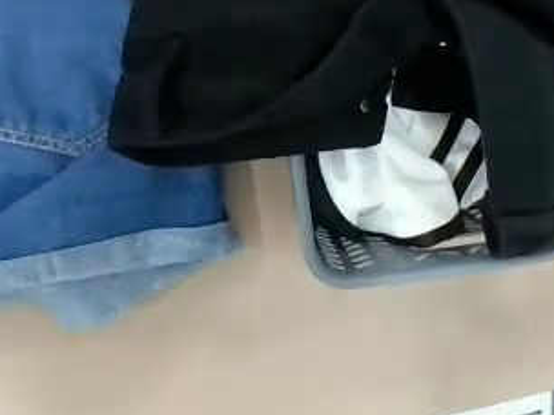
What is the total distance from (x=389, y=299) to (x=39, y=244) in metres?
0.253

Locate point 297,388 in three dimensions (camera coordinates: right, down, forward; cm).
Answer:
(1.6, 13.7, 48.7)

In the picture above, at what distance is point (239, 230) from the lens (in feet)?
1.525

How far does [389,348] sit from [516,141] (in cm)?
24.6

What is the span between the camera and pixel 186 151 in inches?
12.75

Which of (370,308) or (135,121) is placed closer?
(135,121)

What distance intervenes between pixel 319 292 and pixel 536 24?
0.840 ft

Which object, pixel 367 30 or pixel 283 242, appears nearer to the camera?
pixel 367 30

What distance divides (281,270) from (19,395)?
0.225m

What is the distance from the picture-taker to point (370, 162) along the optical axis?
357mm

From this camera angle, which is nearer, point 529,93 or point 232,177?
point 529,93

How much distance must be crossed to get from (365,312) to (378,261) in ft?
0.421

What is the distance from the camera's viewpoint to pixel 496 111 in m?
0.278

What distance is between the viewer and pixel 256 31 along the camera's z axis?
0.312 metres

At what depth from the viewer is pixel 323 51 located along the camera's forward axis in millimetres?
310

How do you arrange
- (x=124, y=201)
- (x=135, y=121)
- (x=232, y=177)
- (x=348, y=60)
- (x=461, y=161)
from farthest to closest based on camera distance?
(x=232, y=177) → (x=124, y=201) → (x=461, y=161) → (x=135, y=121) → (x=348, y=60)

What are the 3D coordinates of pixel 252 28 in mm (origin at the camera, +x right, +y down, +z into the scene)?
(-12, -87, 312)

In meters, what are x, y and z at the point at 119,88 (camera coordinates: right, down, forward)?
(-0.081, -0.063, 0.334)

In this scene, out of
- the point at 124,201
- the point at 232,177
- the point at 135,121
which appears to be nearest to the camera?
the point at 135,121

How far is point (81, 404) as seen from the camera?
1.555 feet

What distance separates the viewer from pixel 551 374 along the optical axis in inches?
19.94

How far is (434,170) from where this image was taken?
0.371 metres

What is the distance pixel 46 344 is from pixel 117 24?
23.8 cm
